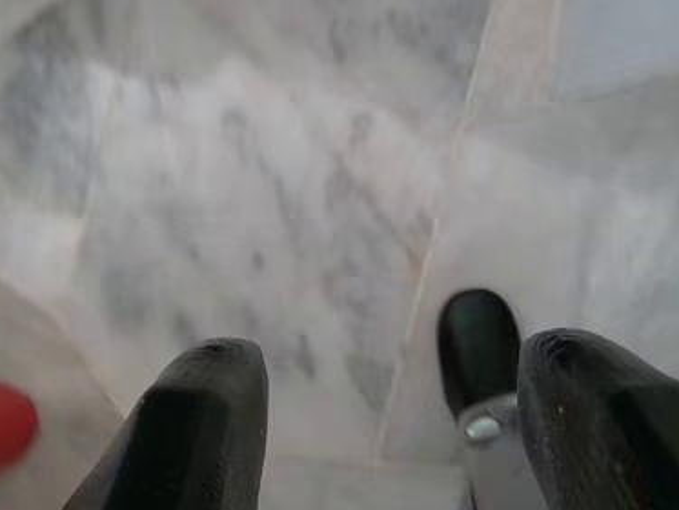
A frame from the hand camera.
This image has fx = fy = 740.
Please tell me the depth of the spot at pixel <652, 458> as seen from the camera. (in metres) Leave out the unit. 0.067
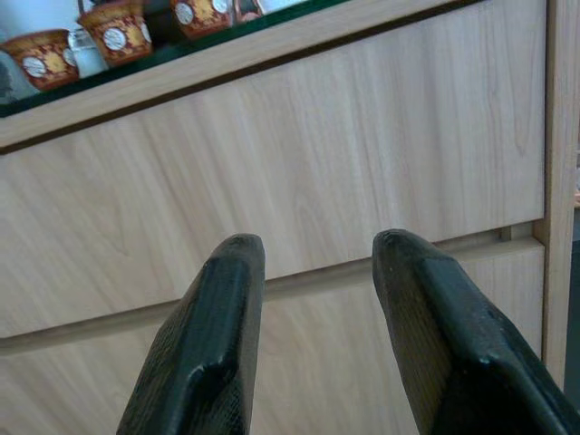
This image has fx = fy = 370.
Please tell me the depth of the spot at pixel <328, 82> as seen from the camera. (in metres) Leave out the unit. 0.221
